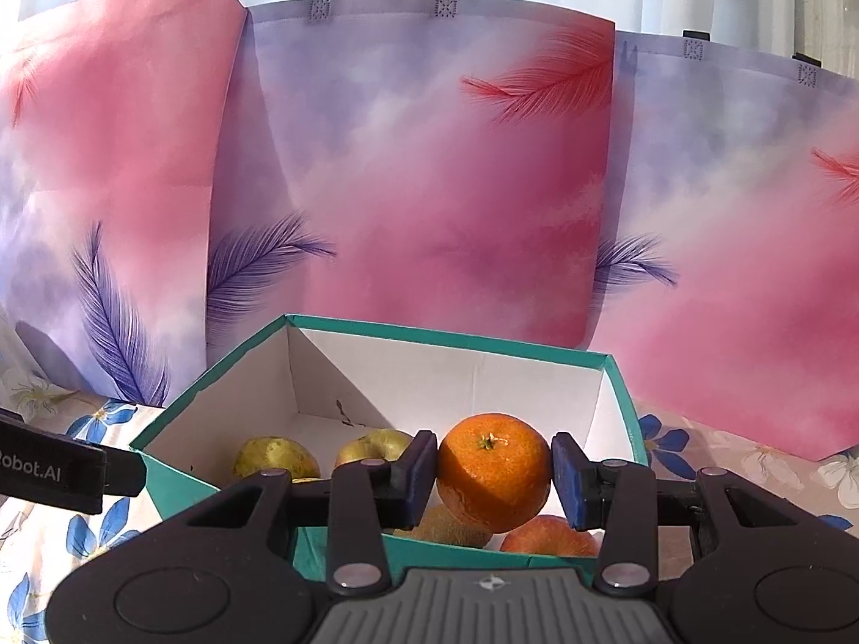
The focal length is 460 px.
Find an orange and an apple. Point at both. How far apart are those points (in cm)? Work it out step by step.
Orange: pixel (493, 462), depth ~ 12.9 cm
Apple: pixel (548, 534), depth ~ 24.3 cm
Gap across the image ~ 8.4 cm
Depth gap = 24.3 - 12.9 = 11.4 cm
Distance = sqrt(gap across the image**2 + depth gap**2) = sqrt(8.4**2 + 11.4**2) = 14.2 cm
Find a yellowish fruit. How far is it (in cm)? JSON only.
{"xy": [263, 451], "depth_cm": 27.8}
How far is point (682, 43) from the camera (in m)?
0.36
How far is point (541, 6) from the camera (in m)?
0.34
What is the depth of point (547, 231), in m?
0.44
